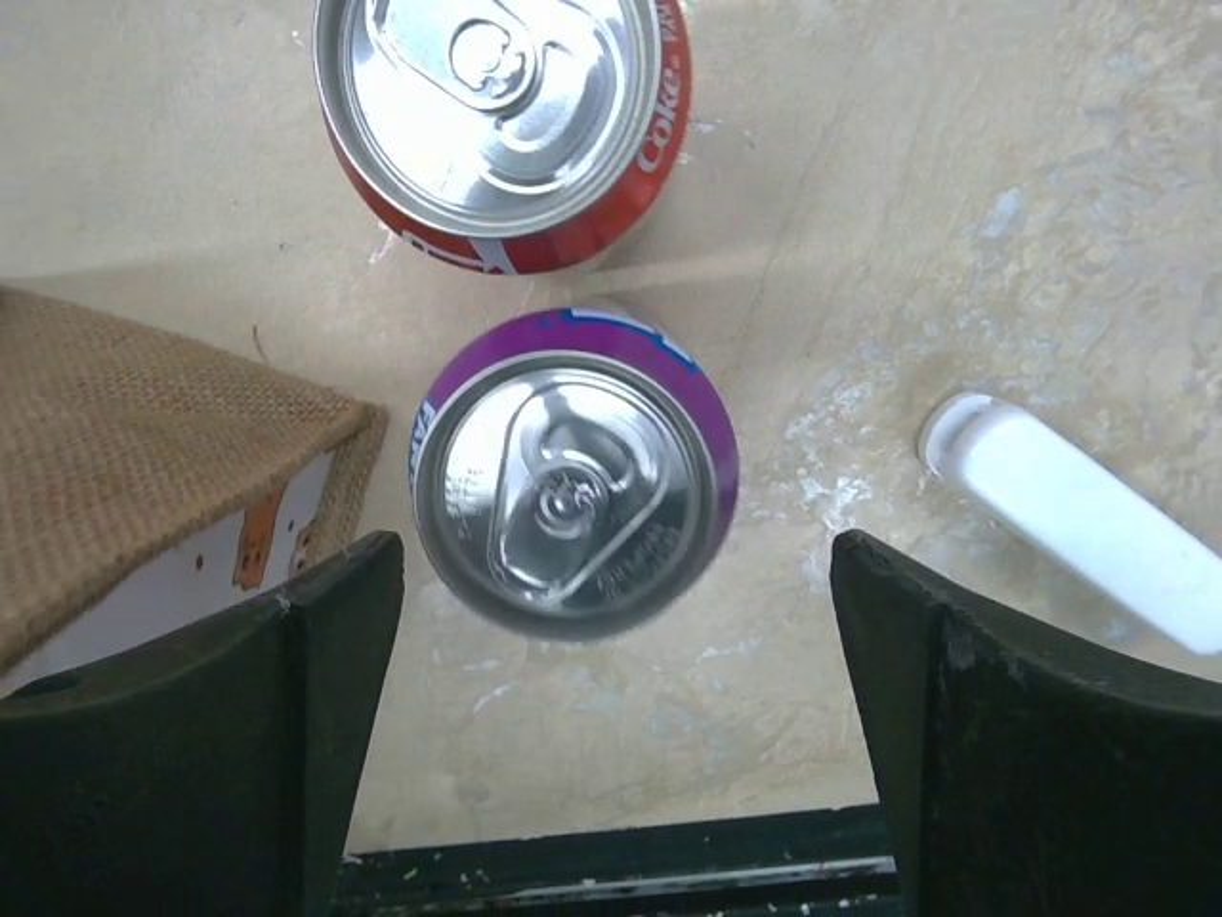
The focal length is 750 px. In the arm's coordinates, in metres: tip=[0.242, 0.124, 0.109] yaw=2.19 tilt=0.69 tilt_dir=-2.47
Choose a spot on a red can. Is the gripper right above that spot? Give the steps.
Red can: at (501, 125)
Where the gripper would land: (617, 548)
Error right in the image: about -0.017 m
Error up in the image: about 0.075 m
Image right, in the arm's axes = (cos(yaw), sin(yaw)) = (cos(2.19), sin(2.19)) = (-0.580, 0.814)
Image up, in the arm's axes = (-sin(yaw), cos(yaw)) = (-0.814, -0.580)
Move = error right * image right + error up * image up = -0.017 * (-0.580, 0.814) + 0.075 * (-0.814, -0.580) = (-0.051, -0.057) m
Goal = tip + move = (0.242, 0.124) + (-0.051, -0.057) = (0.191, 0.067) m
Length of the move = sqrt((-0.051)^2 + (-0.057)^2) = 0.076 m
Lined up (within 0.02 m)? 0.076 >= 0.02, so no
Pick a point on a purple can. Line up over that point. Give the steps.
Purple can: at (573, 469)
Where the gripper would land: (617, 548)
Error right in the image: about -0.007 m
Error up in the image: about 0.019 m
Image right, in the arm's axes = (cos(yaw), sin(yaw)) = (cos(2.19), sin(2.19)) = (-0.580, 0.814)
Image up, in the arm's axes = (-sin(yaw), cos(yaw)) = (-0.814, -0.580)
Move = error right * image right + error up * image up = -0.007 * (-0.580, 0.814) + 0.019 * (-0.814, -0.580) = (-0.011, -0.017) m
Goal = tip + move = (0.242, 0.124) + (-0.011, -0.017) = (0.231, 0.107) m
Length of the move = sqrt((-0.011)^2 + (-0.017)^2) = 0.02025 m
Lined up already (within 0.02 m)? 0.02025 >= 0.02, so no
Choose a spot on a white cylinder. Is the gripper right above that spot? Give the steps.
White cylinder: at (1079, 516)
Where the gripper would land: (617, 548)
Error right in the image: about 0.128 m
Error up in the image: about -0.010 m, ignoring height (the point only appears above the landing spot because of the viewpoint)
Image right, in the arm's axes = (cos(yaw), sin(yaw)) = (cos(2.19), sin(2.19)) = (-0.580, 0.814)
Image up, in the arm's axes = (-sin(yaw), cos(yaw)) = (-0.814, -0.580)
Move = error right * image right + error up * image up = 0.128 * (-0.580, 0.814) + (-0.010) * (-0.814, -0.580) = (-0.066, 0.110) m
Goal = tip + move = (0.242, 0.124) + (-0.066, 0.110) = (0.176, 0.234) m
Length of the move = sqrt((-0.066)^2 + 0.110^2) = 0.128 m
Lined up (within 0.02 m)? 0.128 >= 0.02, so no
